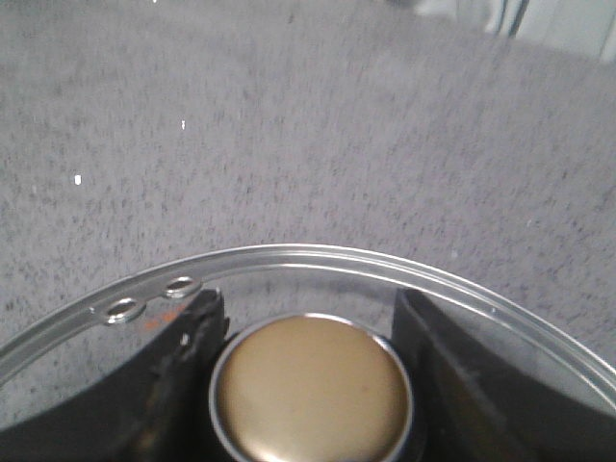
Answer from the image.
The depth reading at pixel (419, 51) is 46 centimeters.
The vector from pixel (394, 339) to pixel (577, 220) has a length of 26 centimeters.
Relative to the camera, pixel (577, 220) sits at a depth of 31 centimeters.
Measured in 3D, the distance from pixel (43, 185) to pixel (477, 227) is 28 centimeters.
